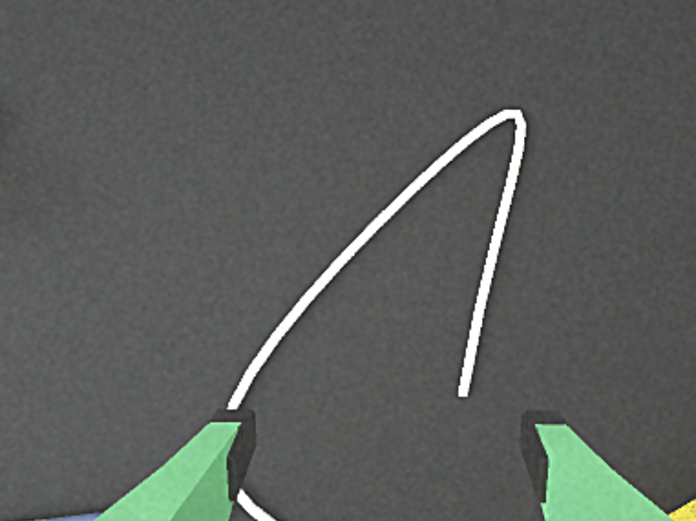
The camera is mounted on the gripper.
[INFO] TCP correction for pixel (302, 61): left: 40 millimetres, up: 89 millimetres
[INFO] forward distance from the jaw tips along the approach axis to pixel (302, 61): 165 millimetres
